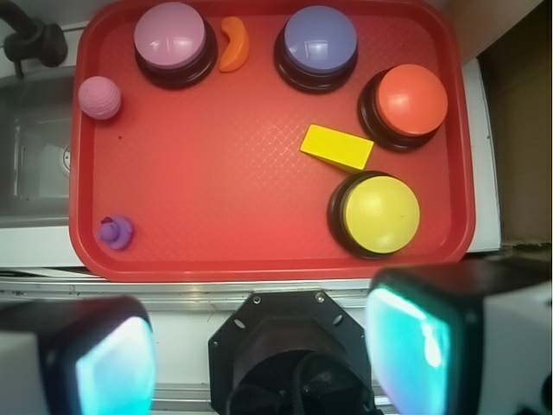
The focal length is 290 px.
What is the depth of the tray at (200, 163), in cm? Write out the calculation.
Real size ≈ 41.1 cm
Opposite edges: (72, 140), (468, 140)
Size in pixels = 468 − 72 = 396 px
Distance from the camera = focal length × real size ÷ size in pixels = 290 × 41.1 ÷ 396 = 30.1 cm
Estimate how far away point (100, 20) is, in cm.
29.4
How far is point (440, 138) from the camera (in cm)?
29.6
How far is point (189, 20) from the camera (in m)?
0.27
